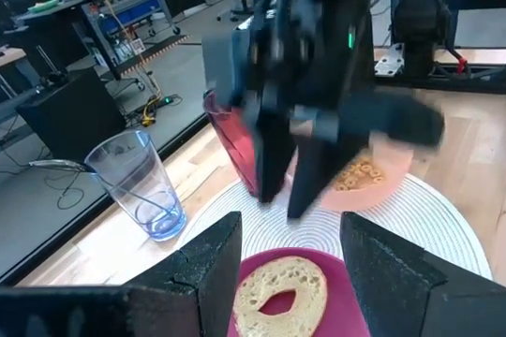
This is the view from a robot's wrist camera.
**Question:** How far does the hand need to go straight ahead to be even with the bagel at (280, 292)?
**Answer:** That'd be 16.1 centimeters.

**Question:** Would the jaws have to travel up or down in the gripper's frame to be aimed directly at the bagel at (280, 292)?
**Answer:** Go down.

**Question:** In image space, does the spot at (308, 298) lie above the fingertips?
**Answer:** No.

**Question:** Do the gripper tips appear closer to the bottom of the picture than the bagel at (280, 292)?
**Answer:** No.

